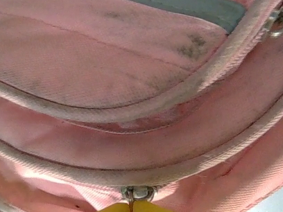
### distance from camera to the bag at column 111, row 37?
11.7 cm.

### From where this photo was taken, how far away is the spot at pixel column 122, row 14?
11.6 cm.

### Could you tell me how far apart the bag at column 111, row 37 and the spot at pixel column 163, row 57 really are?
2.5 cm.

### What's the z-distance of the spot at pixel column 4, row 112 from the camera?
12.9 cm.

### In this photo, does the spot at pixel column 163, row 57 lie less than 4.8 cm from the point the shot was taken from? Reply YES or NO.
NO.

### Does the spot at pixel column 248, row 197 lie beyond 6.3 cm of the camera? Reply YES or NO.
YES.

